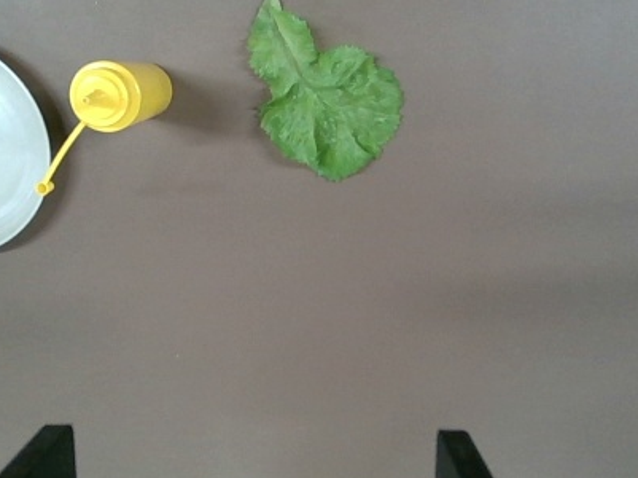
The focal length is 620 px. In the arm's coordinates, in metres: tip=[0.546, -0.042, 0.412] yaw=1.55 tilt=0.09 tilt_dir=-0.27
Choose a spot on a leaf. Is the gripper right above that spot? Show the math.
Leaf: at (331, 112)
Going straight down, the gripper lands at: (295, 190)
Error right in the image: about 0.034 m
Error up in the image: about 0.072 m
Image right, in the arm's axes = (cos(yaw), sin(yaw)) = (cos(1.55), sin(1.55)) = (0.021, 1.000)
Image up, in the arm's axes = (-sin(yaw), cos(yaw)) = (-1.000, 0.021)
Move = error right * image right + error up * image up = 0.034 * (0.021, 1.000) + 0.072 * (-1.000, 0.021) = (-0.071, 0.036) m
Target = tip + move = (0.546, -0.042) + (-0.071, 0.036) = (0.475, -0.006) m
Distance to move = sqrt((-0.071)^2 + 0.036^2) = 0.080 m
Lined up (within 0.02 m)? 0.080 >= 0.02, so no
